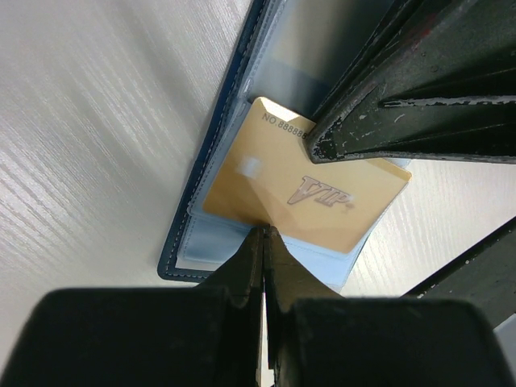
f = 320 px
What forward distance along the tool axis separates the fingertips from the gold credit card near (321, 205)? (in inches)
The along-axis distance from the fingertips to the gold credit card near (321, 205) works out to 0.4 inches.
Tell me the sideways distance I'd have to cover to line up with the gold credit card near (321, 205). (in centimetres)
The off-center distance of the gold credit card near (321, 205) from the gripper centerline is 2.6 centimetres to the right.
